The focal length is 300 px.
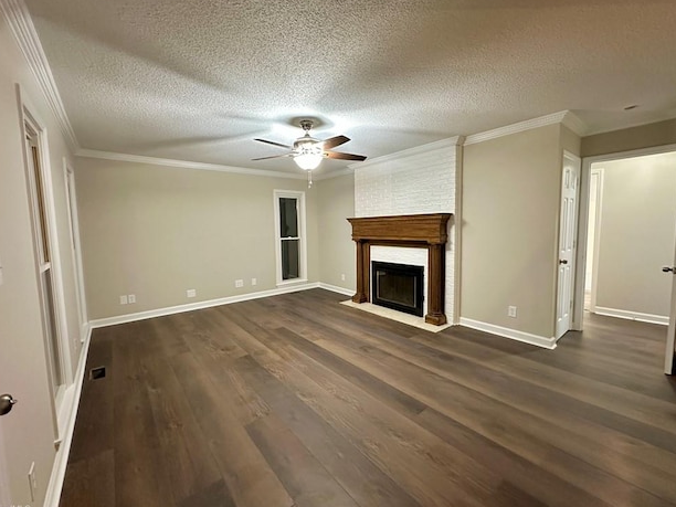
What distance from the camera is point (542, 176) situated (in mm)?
3155

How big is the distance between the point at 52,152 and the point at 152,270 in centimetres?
241

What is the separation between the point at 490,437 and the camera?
6.31 ft

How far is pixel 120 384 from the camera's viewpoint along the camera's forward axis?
2586 millimetres

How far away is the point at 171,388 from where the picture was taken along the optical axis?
100.0 inches

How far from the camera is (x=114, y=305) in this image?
4173 millimetres

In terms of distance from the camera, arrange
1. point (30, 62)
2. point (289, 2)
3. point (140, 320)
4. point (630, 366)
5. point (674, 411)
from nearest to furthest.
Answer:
point (289, 2), point (30, 62), point (674, 411), point (630, 366), point (140, 320)

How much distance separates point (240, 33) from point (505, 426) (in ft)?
9.64

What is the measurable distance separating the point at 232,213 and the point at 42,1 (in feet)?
12.8

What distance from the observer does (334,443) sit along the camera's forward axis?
6.24 feet

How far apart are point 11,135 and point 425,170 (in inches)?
156

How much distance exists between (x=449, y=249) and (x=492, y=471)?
9.01 ft

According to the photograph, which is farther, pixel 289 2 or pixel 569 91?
pixel 569 91

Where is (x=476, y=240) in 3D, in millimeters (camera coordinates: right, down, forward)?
(1744, -167, 3781)

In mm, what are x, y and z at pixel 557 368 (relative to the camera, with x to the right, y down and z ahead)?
(2028, 1063, 2798)

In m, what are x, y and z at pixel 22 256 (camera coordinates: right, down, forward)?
(-1.51, 0.02, 1.41)

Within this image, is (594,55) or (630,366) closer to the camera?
(594,55)

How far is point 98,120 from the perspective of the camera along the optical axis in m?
2.86

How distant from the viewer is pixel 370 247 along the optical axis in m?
5.07

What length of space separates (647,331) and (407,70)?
424cm

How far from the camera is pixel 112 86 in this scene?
7.22 feet

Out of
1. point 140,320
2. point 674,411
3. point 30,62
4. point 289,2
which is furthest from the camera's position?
point 140,320
